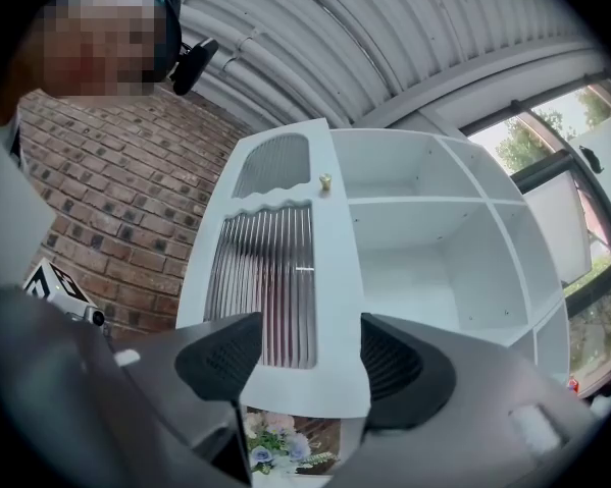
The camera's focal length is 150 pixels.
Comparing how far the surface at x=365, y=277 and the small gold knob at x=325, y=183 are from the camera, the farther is the surface at x=365, y=277.
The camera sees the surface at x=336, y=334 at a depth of 0.157 meters.
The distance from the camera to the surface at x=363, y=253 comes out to 0.490 meters.
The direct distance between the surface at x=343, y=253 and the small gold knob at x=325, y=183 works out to 0.123 meters.
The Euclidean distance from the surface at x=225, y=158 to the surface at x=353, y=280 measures 0.850 meters.
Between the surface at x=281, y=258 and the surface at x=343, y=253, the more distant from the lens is the surface at x=281, y=258.
